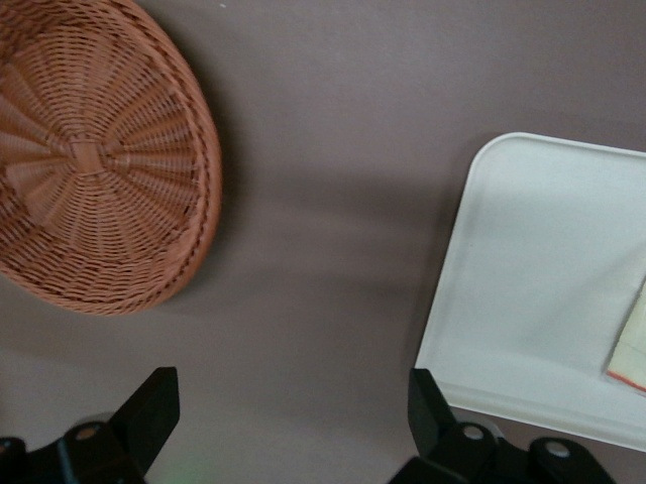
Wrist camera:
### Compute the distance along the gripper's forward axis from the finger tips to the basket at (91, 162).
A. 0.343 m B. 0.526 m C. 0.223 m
C. 0.223 m

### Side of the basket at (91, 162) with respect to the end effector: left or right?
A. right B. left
B. left

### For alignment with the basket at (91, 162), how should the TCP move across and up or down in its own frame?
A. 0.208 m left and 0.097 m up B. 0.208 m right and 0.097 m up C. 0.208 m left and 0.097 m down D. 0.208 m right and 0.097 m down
A. 0.208 m left and 0.097 m up

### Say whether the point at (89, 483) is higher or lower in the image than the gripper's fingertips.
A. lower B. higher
A. lower

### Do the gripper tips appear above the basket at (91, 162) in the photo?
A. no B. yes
A. no

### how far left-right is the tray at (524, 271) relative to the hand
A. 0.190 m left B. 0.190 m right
B. 0.190 m right

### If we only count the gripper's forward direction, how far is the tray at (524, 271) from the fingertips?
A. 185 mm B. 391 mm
A. 185 mm

